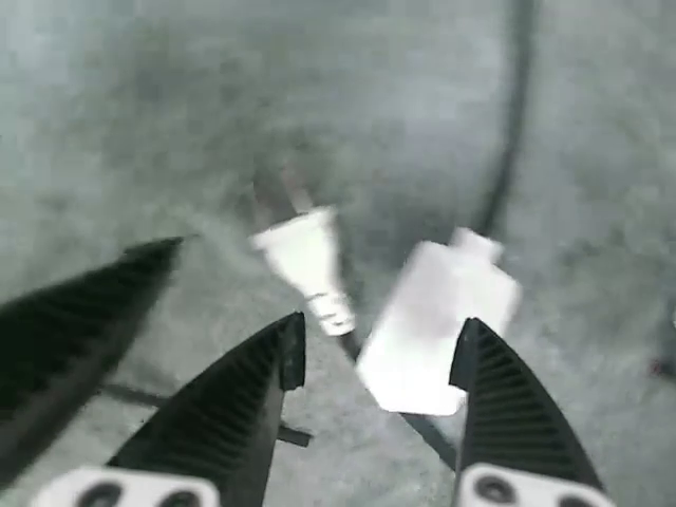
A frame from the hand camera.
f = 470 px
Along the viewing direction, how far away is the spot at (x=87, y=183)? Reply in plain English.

Close to 146 millimeters.

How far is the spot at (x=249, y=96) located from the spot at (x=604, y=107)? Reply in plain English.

The distance is about 102 millimeters.

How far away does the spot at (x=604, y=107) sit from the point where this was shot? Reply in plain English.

About 137 millimeters.

